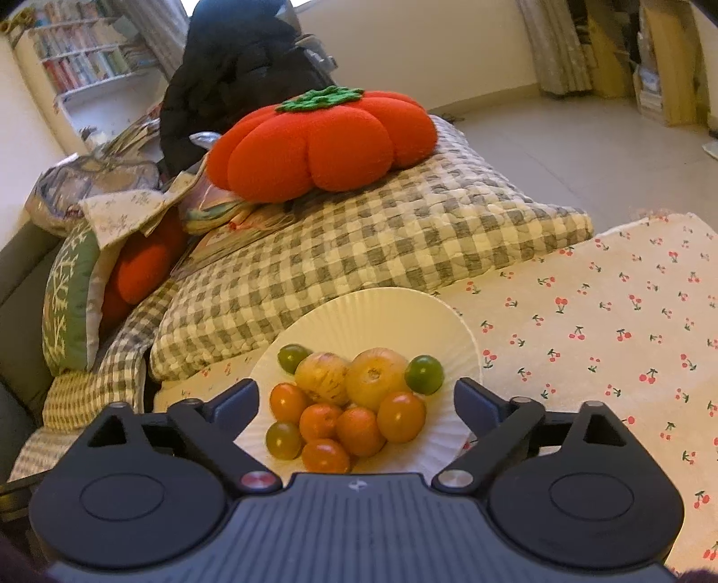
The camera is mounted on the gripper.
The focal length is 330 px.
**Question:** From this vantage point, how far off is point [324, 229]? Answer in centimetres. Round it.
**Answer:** 40 cm.

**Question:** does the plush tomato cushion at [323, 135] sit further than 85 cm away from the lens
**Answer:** No.

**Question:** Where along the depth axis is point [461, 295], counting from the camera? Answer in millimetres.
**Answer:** 317 mm.

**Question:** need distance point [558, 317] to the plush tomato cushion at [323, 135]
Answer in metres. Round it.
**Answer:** 0.34 m.

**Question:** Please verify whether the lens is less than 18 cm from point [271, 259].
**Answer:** No.

